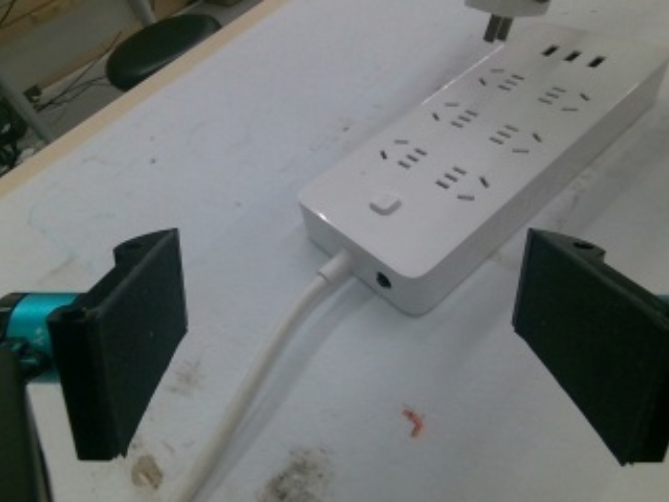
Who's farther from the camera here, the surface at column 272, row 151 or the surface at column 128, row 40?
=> I'd go with the surface at column 128, row 40.
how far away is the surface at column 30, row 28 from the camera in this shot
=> Somewhere near 158.3 cm.
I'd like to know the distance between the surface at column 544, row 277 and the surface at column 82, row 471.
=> Around 20.3 cm.
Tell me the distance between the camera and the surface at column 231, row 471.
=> Around 18.2 cm.
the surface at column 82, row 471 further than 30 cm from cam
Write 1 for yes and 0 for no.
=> 0
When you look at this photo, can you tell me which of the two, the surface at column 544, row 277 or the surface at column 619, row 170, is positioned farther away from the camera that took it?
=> The surface at column 619, row 170 is the more distant one.
